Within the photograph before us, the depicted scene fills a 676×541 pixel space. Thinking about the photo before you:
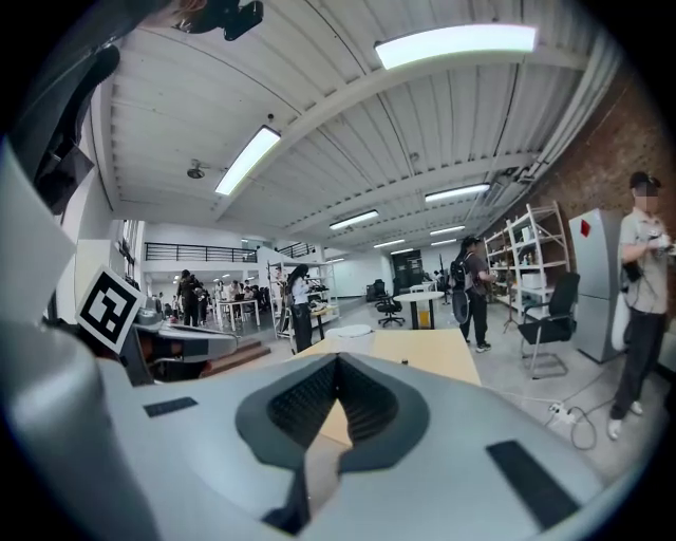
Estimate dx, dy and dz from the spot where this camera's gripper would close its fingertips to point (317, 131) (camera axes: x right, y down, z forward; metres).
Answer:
(-0.239, -1.622, 1.324)

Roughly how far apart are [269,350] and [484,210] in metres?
6.917

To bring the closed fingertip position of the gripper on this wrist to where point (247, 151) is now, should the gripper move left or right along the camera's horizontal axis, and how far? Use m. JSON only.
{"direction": "left", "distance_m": 0.867}

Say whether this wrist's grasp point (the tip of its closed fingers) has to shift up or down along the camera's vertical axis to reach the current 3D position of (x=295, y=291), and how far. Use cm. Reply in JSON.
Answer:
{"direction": "down", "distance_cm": 25.5}

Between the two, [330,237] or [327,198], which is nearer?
[327,198]

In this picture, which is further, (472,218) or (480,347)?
(472,218)

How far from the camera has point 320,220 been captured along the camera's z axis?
3627 millimetres

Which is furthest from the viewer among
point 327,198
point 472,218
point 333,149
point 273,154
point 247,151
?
point 472,218

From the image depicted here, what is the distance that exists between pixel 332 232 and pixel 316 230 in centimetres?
56.8

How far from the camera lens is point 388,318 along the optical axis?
3778 millimetres

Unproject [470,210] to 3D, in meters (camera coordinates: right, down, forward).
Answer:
(3.913, -1.842, 3.812)

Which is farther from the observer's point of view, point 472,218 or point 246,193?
point 472,218

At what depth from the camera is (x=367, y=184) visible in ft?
8.682

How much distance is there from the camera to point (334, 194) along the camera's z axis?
9.503 feet

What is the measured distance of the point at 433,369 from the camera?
0.629 m

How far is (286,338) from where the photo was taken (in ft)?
11.586

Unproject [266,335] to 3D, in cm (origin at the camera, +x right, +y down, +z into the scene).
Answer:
(-180.4, 156.5, 360.9)

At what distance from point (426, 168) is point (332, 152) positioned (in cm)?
161.4

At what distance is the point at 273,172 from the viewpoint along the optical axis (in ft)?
6.551

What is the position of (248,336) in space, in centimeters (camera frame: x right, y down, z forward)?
(-222.5, 157.4, 345.8)

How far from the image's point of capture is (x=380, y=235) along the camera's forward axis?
18.482 feet

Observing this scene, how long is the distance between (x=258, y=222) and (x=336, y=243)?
9.106ft

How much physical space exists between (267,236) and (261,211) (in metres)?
0.836

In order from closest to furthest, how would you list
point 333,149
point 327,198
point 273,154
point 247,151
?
1. point 247,151
2. point 273,154
3. point 333,149
4. point 327,198

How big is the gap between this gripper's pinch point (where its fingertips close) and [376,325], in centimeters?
402.5

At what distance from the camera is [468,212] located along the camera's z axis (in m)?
4.169

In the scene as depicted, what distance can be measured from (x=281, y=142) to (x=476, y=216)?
6091 mm
